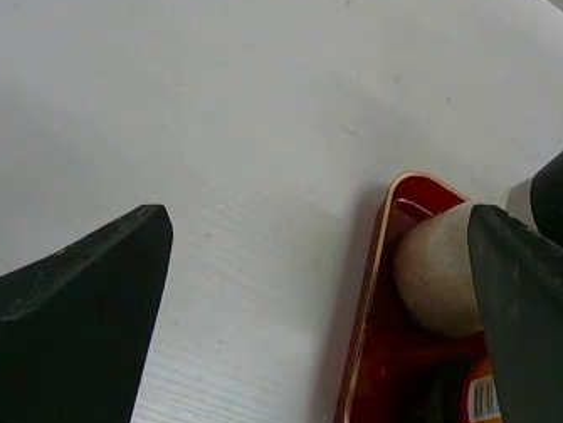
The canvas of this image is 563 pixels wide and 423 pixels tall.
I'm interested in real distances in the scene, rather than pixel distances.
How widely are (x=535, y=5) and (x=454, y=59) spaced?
16.1cm

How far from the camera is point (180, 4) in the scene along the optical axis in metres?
0.343

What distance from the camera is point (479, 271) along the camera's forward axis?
5.52 inches

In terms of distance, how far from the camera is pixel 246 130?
13.10 inches

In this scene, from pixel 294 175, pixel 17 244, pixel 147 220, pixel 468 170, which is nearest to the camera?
pixel 147 220

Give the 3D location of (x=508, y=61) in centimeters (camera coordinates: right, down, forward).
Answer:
(17.7, -11.7, 49.0)

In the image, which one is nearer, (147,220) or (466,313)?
(147,220)

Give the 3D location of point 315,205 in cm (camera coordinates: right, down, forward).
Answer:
(1.8, -0.3, 33.6)

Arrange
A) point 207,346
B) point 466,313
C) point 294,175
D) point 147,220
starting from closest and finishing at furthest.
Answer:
point 147,220
point 207,346
point 466,313
point 294,175

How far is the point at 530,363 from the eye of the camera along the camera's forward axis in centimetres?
10.4

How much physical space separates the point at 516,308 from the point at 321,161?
0.244 m

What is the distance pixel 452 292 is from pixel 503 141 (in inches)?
6.79

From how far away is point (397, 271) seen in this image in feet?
1.108

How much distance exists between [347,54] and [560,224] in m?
0.185

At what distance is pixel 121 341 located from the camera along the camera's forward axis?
12.5 centimetres

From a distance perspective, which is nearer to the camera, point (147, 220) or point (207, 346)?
point (147, 220)

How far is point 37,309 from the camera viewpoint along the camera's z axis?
9.2 centimetres

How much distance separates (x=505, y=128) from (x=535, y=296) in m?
0.378

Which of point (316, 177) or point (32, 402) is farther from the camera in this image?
point (316, 177)

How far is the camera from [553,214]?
0.847ft

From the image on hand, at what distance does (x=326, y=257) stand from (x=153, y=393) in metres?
0.107

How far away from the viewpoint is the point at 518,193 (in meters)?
0.283

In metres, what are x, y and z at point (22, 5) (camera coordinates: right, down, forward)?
(-0.116, -0.093, 0.296)
